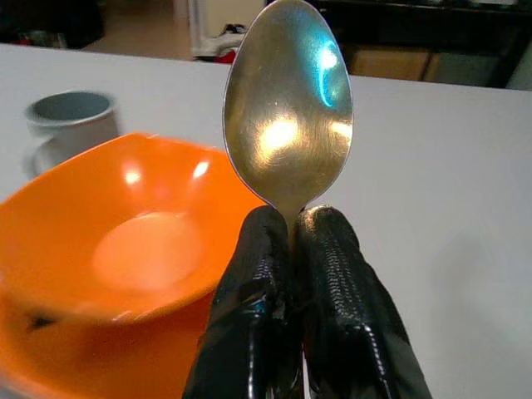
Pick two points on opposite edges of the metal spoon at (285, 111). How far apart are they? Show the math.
True span ≈ 4.5 cm
Edge pixels: (223, 111), (352, 111)
Span in pixels = 352 - 223 = 129 px
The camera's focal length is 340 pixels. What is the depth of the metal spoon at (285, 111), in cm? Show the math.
Distance = focal length × true span / span in pixels = 340 × 4.5 / 129 = 11.9 cm
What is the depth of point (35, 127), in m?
0.28
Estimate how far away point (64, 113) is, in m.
0.34
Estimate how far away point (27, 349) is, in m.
0.20
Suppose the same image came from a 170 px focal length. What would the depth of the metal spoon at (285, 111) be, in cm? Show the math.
Distance = focal length × true span / span in pixels = 170 × 4.5 / 129 = 5.9 cm
